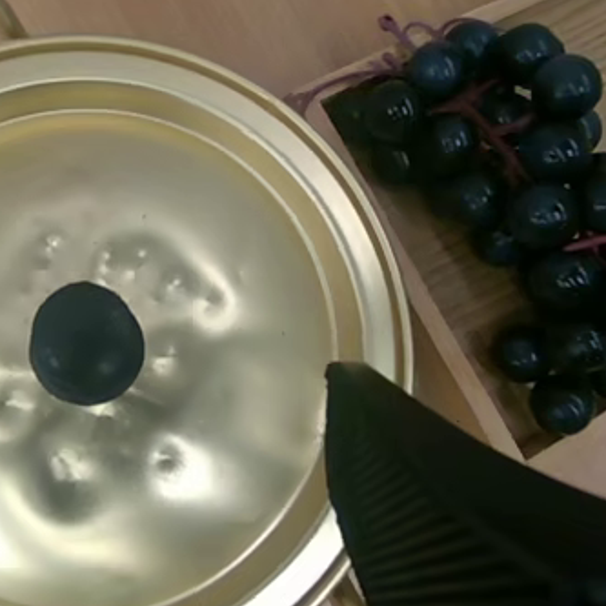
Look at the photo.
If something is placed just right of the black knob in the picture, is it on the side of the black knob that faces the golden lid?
Yes.

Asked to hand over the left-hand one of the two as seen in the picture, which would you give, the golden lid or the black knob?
The black knob.

